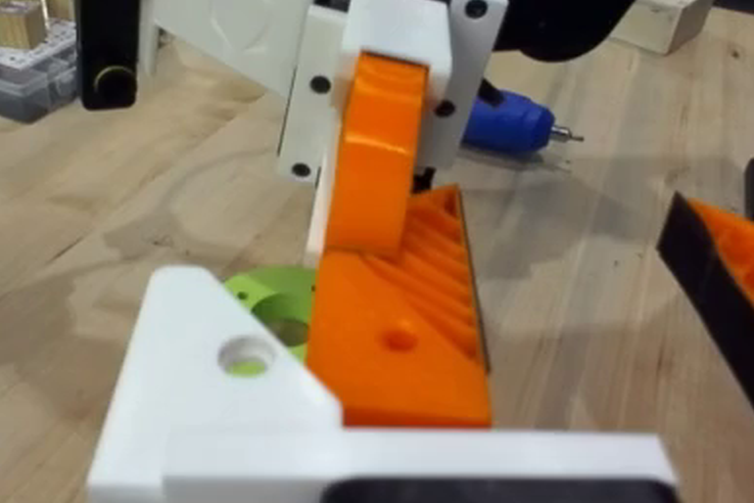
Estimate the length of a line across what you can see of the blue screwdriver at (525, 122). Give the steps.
Physical span ≈ 4.1 cm
Endpoints: (518, 154), (531, 101)
Span in the image = √((531 − 518)² + (154 − 101)²) = 55 px
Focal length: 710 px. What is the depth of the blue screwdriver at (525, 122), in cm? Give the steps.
Distance from the camera = focal length × physical span / span in the image = 710 × 4.1 / 55 = 52.9 cm
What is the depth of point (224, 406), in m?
0.075
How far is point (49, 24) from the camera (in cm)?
58.2
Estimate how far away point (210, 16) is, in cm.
22.5
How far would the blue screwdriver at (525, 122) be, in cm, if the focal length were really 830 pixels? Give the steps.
Distance from the camera = focal length × physical span / span in the image = 830 × 4.1 / 55 = 61.9 cm
